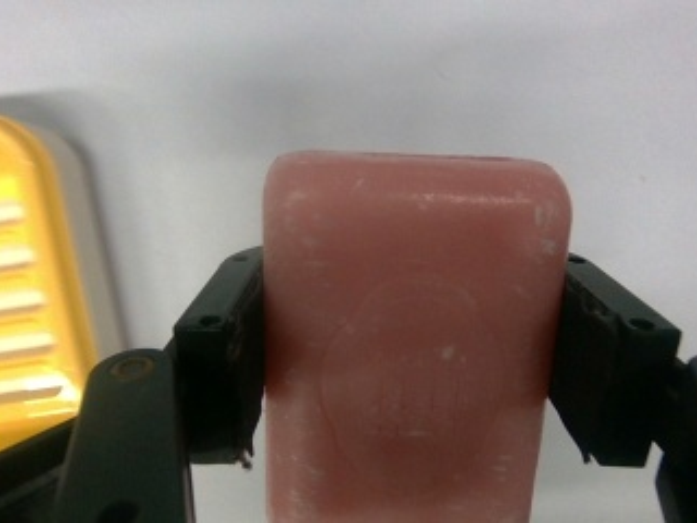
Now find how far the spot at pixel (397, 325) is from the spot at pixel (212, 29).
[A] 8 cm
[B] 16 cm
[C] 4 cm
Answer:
[B] 16 cm
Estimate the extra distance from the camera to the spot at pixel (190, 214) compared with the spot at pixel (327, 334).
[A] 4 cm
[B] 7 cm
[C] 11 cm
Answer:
[C] 11 cm
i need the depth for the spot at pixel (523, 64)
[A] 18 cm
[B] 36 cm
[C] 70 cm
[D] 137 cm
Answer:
[A] 18 cm
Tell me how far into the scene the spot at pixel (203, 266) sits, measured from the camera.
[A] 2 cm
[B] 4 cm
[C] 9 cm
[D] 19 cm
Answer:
[D] 19 cm
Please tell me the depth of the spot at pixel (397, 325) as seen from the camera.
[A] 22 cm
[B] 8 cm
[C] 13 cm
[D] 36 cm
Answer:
[B] 8 cm
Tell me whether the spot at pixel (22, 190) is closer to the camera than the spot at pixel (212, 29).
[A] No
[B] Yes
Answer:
[B] Yes
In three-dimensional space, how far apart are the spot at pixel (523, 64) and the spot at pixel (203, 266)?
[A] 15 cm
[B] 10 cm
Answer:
[A] 15 cm
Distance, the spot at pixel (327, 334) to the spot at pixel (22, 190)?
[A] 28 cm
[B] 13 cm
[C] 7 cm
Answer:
[B] 13 cm
